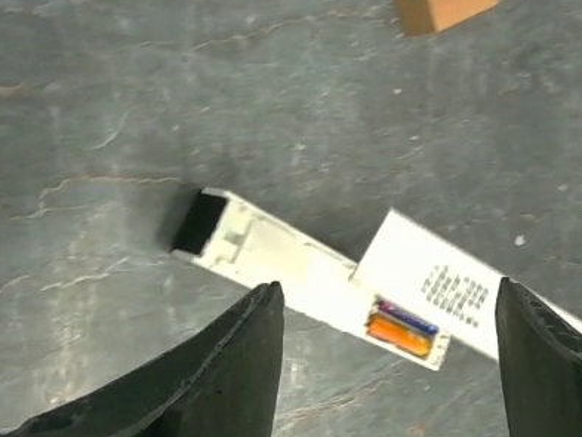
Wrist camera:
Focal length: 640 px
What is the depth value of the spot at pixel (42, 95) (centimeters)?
Close to 22.9 centimeters.
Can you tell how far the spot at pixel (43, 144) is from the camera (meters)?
Roughly 0.231 meters.
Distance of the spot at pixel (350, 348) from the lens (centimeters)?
Looks like 31.5 centimeters.
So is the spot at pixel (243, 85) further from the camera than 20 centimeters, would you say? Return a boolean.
true
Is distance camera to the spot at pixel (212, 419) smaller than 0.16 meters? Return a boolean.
true
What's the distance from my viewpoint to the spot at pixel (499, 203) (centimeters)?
Around 36.9 centimeters.
